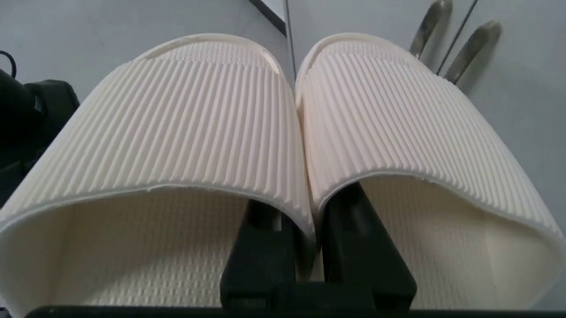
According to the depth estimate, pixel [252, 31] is 1005 millimetres from the camera.
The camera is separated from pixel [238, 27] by 1080 millimetres.
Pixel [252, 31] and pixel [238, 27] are 108 millimetres apart.
